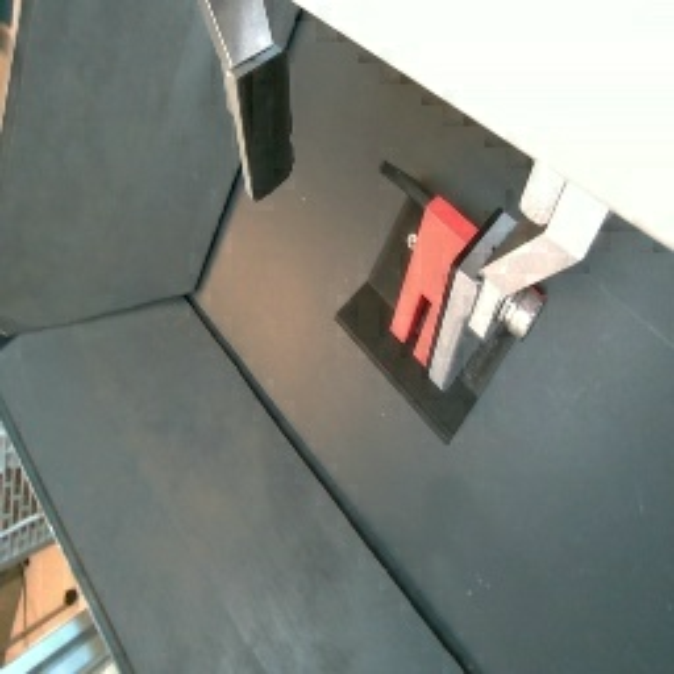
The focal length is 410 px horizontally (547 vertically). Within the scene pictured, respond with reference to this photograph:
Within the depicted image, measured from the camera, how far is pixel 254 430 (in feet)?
1.386

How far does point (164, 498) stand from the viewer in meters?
0.397

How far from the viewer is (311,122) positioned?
0.387 meters

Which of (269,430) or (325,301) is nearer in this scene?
(325,301)

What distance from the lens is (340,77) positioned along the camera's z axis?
0.369 meters

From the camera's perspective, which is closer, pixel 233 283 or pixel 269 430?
pixel 269 430

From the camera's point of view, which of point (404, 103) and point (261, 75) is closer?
point (261, 75)

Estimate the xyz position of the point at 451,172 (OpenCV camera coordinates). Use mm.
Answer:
(98, -99, 328)

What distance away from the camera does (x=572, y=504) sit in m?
0.303

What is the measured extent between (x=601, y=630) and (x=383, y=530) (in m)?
0.174

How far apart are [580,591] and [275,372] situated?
0.980 ft

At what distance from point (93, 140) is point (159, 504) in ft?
0.898

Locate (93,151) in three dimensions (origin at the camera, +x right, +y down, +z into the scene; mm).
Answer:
(-233, -138, 402)

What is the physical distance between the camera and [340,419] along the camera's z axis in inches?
15.59

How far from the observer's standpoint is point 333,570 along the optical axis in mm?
373

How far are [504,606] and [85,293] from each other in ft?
1.576

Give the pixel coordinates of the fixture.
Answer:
[462,372]

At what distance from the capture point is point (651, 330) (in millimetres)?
272
